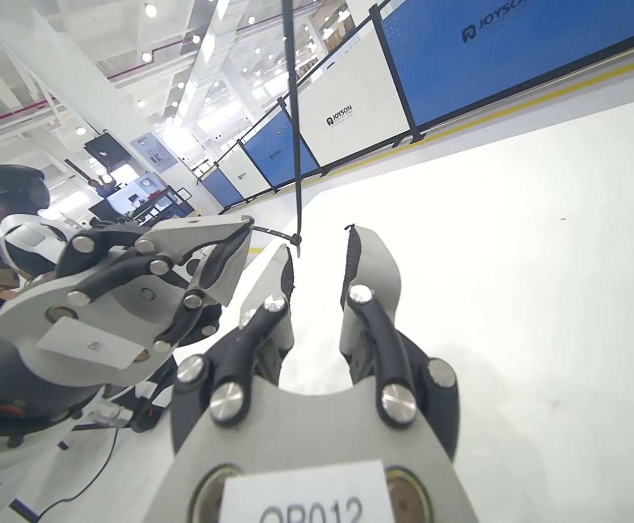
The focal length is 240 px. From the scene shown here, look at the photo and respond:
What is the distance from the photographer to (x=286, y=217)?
8.879 feet

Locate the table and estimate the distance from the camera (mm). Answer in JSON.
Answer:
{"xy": [496, 257], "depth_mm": 231}

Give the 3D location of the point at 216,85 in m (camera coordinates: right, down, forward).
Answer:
(-2.281, -3.623, 4.807)

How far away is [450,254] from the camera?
26.6 centimetres

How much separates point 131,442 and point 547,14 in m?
3.791

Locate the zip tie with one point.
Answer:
(294,147)

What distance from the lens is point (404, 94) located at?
2.085 meters

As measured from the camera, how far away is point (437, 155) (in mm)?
1792

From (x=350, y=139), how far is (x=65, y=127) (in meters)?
4.902

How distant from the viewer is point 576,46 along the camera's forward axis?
1.375 metres

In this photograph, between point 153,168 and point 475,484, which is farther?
point 153,168

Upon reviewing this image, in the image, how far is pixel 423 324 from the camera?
0.725 feet

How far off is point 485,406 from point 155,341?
21.3 centimetres

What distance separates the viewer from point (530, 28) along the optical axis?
142.9 centimetres

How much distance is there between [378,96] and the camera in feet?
7.245

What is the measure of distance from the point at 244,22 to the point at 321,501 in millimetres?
6589

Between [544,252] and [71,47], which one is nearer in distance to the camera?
[544,252]

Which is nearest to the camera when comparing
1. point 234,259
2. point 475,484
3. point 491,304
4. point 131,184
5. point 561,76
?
point 234,259

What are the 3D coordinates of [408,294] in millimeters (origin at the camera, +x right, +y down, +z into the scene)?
(101, 50, 256)
